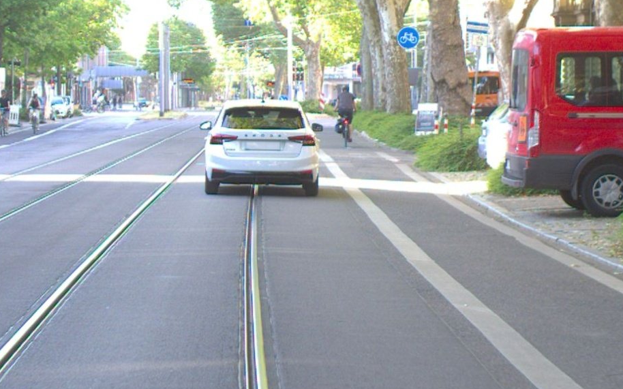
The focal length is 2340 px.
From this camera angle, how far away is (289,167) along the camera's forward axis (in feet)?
111

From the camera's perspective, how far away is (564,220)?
99.3 feet

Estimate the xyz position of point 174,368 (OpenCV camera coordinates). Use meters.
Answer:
(-0.75, 0.96, 12.92)

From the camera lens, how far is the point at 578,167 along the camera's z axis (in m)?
30.5

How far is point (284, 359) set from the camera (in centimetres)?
1331

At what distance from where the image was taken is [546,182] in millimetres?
30604

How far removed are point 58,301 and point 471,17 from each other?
158ft

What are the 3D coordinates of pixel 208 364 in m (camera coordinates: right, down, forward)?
(-0.58, 0.95, 13.07)

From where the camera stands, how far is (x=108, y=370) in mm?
12919

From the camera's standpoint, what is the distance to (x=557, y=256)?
23587mm

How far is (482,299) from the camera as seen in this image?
18.0 m

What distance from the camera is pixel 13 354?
44.7 feet

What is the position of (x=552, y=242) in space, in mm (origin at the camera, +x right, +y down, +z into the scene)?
(2652, 520, 25863)
